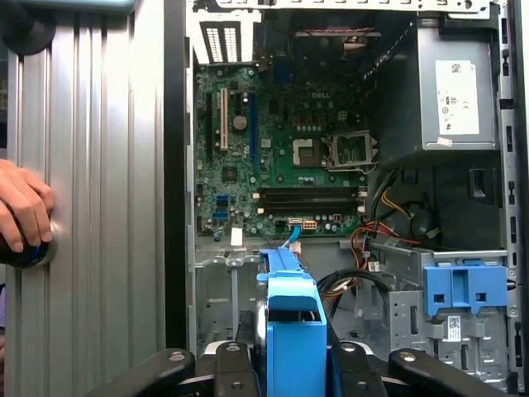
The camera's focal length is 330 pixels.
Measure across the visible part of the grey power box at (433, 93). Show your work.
Physical size ≈ 13.1 cm
Edge pixels: (377, 97), (492, 90)
Size in pixels = √((492 - 377)² + (97 - 90)²) = 115 px
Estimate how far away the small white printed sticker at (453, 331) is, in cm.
33.0
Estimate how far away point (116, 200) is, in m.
0.473
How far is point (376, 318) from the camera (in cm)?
42.3
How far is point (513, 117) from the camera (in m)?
0.326
